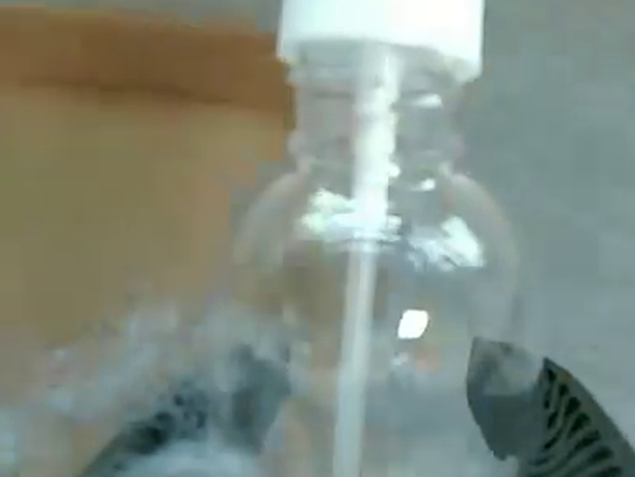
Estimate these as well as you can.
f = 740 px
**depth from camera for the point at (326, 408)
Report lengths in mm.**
84 mm

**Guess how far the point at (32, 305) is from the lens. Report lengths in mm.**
259 mm

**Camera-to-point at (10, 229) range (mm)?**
272 mm

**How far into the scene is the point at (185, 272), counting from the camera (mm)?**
260 mm

